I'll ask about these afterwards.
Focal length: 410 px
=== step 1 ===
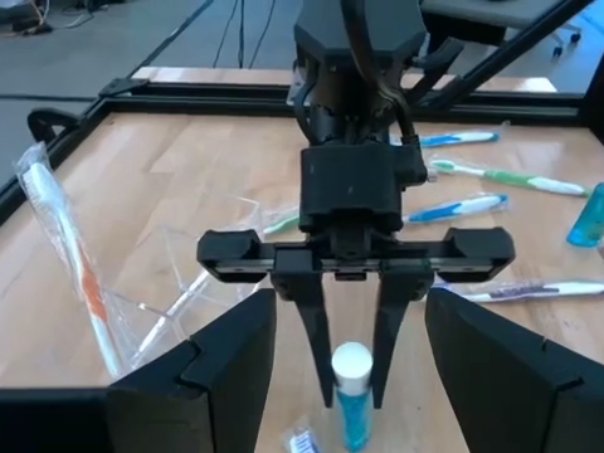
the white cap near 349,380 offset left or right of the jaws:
0.9 cm to the right
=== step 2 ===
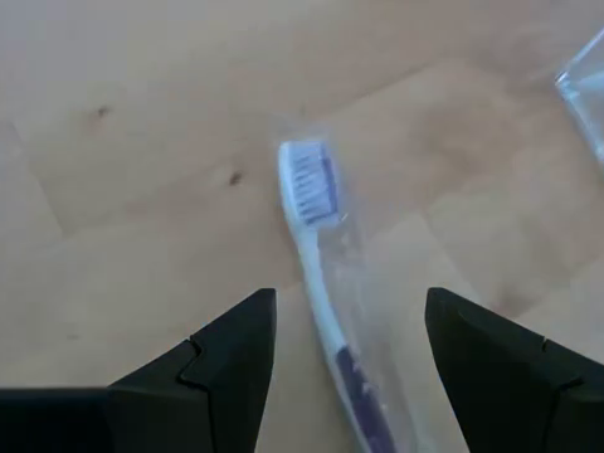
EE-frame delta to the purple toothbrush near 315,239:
0.9 cm to the left, 1.0 cm up, 2.1 cm forward
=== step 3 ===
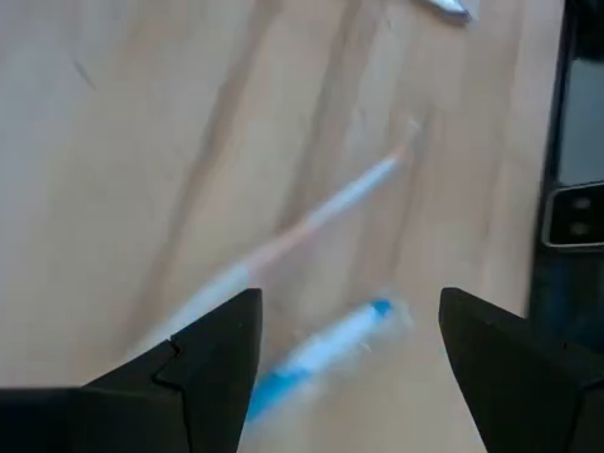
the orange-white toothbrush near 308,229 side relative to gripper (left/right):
Left
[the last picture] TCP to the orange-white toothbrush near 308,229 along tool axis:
9.7 cm
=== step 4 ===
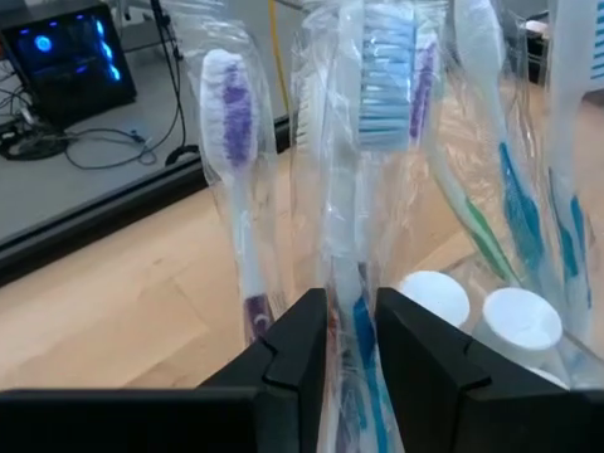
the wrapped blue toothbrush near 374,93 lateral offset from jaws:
0.6 cm to the right
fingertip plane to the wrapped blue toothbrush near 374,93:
1.5 cm
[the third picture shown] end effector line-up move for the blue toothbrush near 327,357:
0.2 cm to the left, 7.0 cm down
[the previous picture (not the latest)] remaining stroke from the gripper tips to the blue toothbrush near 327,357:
6.9 cm
